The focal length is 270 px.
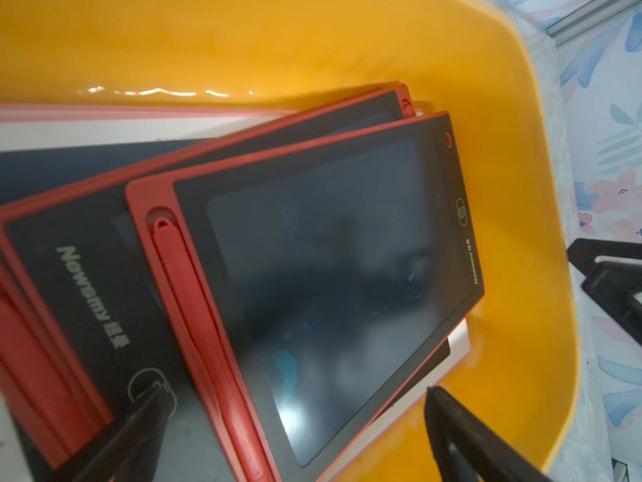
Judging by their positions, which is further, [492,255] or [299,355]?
[492,255]

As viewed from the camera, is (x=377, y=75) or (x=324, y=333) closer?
(x=324, y=333)

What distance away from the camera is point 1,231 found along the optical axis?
6.9 cm

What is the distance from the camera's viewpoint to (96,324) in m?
0.081

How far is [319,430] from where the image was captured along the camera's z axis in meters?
0.127

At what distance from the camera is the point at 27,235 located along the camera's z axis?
72 millimetres

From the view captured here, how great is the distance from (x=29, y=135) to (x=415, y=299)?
0.196 meters

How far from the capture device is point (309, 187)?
5.15 inches

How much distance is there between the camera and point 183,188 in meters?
0.096

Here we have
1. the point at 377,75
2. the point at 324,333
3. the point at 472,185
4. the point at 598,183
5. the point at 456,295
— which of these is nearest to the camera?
the point at 324,333

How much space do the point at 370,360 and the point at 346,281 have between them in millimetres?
44

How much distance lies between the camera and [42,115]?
8.6 centimetres

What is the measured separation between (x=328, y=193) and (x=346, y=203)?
0.042ft

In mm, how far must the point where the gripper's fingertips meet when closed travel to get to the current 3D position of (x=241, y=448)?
37

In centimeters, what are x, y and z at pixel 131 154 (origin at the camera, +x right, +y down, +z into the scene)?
(-7.4, -3.1, 9.9)

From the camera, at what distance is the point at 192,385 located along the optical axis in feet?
0.314

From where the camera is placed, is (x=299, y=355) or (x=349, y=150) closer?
(x=299, y=355)

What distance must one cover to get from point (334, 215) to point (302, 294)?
1.64 inches

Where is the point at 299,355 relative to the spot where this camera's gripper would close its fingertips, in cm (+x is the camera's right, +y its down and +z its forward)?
(-0.2, -0.3, 2.9)

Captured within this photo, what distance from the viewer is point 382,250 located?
0.523 ft

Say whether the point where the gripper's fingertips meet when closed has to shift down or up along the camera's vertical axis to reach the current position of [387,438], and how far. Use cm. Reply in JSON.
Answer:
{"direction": "down", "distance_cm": 6.7}

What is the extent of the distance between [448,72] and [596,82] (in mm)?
512

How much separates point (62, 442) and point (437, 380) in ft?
0.724

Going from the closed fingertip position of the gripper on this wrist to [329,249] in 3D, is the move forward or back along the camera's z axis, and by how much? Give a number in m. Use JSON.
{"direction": "forward", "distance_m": 0.043}

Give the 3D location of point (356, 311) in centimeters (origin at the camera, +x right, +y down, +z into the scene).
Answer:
(1.8, 3.5, 14.6)

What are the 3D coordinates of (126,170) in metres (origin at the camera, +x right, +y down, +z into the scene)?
(-0.068, -0.023, 0.089)

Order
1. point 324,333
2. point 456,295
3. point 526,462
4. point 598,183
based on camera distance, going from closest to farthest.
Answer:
point 526,462
point 324,333
point 456,295
point 598,183
